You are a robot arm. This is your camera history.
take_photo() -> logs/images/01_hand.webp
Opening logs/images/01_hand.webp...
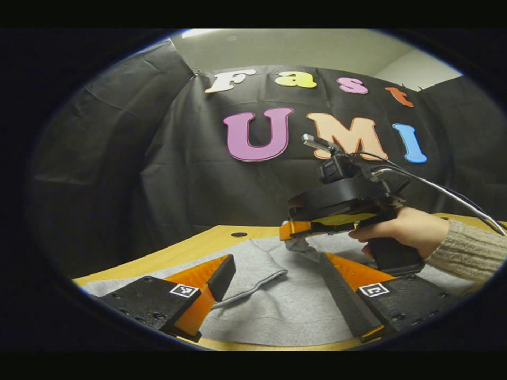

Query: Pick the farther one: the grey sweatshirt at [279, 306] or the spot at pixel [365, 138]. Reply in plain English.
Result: The spot at pixel [365, 138] is farther.
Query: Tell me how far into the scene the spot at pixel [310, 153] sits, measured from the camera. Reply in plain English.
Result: Depth: 60.5 centimetres.
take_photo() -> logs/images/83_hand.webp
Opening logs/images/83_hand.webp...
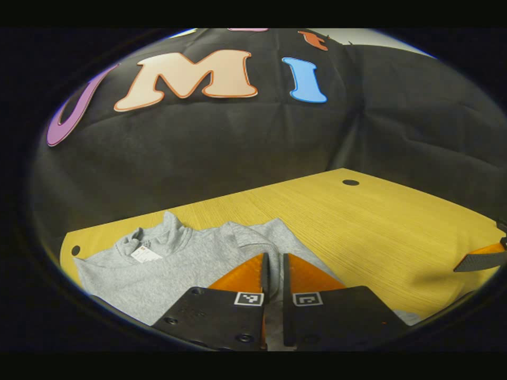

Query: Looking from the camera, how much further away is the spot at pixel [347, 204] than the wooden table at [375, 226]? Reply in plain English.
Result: Estimated 10.2 centimetres.
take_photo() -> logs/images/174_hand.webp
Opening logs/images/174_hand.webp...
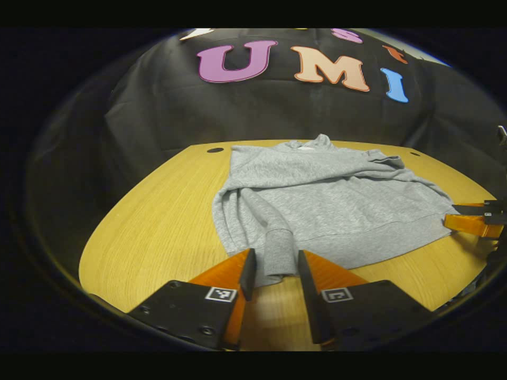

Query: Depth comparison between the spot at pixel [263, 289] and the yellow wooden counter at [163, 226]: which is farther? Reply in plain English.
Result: The yellow wooden counter at [163, 226] is more distant.
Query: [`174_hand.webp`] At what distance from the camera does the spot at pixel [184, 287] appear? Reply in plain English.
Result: Depth: 7.4 centimetres.
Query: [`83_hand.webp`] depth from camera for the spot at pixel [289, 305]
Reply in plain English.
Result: Around 5.9 centimetres.
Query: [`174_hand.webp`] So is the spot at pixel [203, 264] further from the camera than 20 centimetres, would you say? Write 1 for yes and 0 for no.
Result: 0
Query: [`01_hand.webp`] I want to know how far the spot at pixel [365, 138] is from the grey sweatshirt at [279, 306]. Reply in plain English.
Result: It's about 73.6 centimetres.
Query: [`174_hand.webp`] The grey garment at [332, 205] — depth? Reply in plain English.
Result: The grey garment at [332, 205] sits about 20.8 centimetres away.
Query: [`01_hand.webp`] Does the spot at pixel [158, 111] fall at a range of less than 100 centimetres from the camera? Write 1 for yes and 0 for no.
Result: 1
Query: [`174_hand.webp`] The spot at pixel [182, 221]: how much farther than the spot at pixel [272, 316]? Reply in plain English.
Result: Approximately 11.9 centimetres.
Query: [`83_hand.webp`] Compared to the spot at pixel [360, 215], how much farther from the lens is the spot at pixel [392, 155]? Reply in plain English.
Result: Close to 17.3 centimetres.
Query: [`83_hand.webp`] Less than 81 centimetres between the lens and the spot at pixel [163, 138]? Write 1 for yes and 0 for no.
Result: 1
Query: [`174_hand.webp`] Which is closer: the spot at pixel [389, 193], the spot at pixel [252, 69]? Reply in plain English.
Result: Going with the spot at pixel [389, 193].
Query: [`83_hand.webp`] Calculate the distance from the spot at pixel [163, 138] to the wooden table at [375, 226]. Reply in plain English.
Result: It comes to 53.0 centimetres.
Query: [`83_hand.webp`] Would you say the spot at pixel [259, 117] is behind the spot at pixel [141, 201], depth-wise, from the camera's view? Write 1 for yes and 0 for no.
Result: 1
